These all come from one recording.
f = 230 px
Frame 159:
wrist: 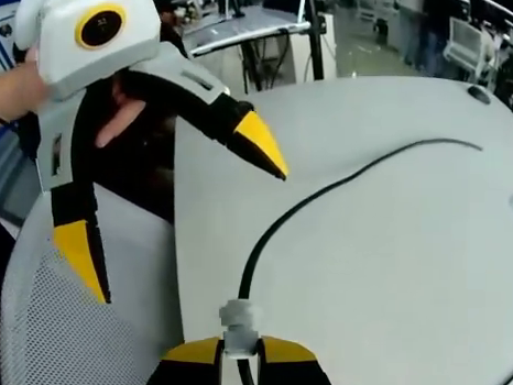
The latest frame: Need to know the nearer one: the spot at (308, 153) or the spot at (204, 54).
the spot at (308, 153)
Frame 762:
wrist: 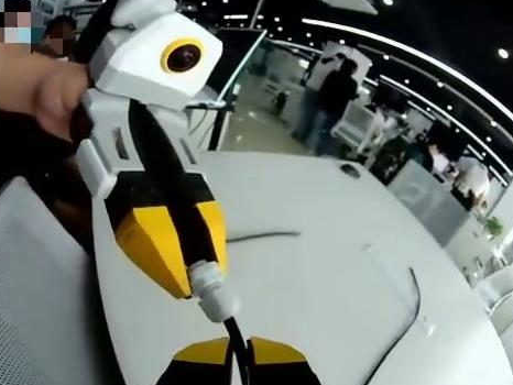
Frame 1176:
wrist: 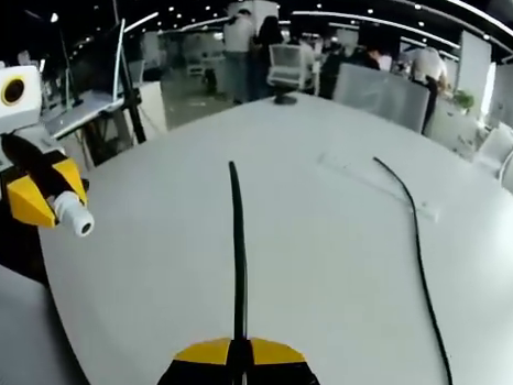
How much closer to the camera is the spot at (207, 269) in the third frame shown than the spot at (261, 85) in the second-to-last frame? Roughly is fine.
4.24 m
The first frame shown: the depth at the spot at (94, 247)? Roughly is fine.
0.10 m
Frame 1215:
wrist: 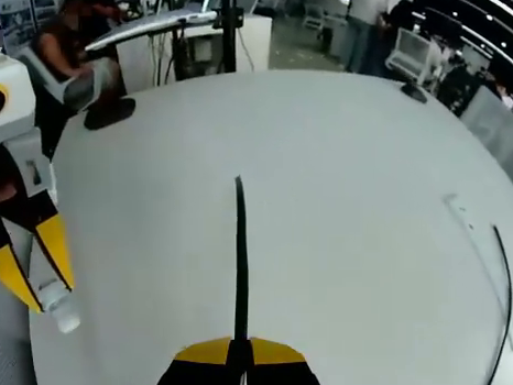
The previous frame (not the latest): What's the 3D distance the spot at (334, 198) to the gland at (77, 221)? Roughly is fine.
0.40 m
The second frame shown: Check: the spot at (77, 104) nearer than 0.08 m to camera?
nope
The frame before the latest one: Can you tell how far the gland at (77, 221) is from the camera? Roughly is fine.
0.11 m
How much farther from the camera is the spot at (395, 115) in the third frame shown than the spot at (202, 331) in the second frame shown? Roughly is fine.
0.62 m
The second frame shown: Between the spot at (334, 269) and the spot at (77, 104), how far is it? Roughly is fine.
0.49 m
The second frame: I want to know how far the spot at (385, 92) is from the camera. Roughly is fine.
2.98 m
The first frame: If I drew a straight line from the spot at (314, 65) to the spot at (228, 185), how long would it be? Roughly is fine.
0.53 m
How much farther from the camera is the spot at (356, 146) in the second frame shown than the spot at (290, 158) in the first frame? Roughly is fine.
2.36 m
